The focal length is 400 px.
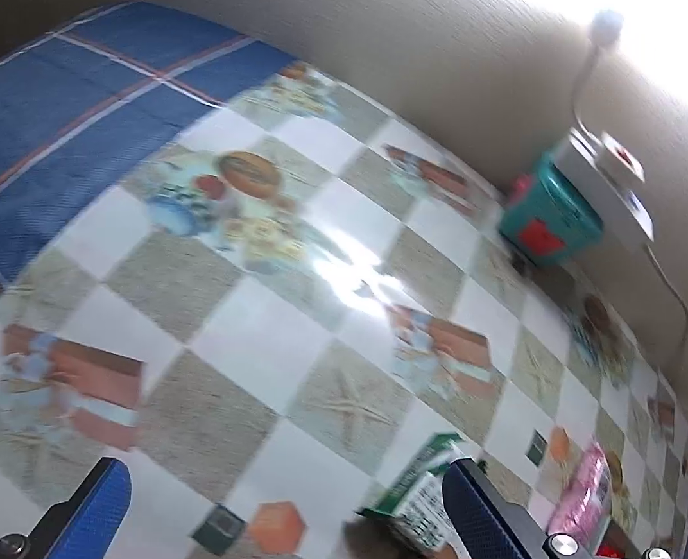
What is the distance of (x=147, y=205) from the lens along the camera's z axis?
237 mm

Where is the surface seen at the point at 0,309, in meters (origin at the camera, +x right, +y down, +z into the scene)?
(-0.198, 0.007, 0.166)

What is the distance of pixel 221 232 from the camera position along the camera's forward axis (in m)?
0.25

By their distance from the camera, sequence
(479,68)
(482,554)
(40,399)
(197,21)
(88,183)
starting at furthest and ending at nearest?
(197,21), (479,68), (88,183), (40,399), (482,554)

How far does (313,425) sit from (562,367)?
0.25 meters

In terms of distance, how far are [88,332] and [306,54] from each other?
366mm

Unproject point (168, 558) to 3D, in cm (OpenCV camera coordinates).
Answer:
(-8.4, 13.6, 14.4)

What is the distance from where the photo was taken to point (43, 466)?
14.0 cm

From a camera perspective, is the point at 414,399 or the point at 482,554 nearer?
the point at 482,554

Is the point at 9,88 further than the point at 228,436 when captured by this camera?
Yes

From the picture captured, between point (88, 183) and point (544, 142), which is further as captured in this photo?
point (544, 142)

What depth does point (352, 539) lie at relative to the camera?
185 mm

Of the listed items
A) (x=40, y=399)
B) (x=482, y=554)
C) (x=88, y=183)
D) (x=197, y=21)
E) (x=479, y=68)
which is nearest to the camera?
(x=482, y=554)

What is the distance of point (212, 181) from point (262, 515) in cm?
22.0

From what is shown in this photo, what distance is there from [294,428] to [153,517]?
0.09 meters

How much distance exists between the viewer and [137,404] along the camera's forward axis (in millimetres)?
177

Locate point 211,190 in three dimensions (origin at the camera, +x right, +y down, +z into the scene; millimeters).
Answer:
(-90, -65, 262)

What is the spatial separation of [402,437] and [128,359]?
16.9 cm

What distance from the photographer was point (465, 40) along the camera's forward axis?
1.041ft

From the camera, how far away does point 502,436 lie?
0.26 metres

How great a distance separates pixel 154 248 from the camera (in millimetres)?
224

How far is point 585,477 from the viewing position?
24.0 cm

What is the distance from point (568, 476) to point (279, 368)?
264mm
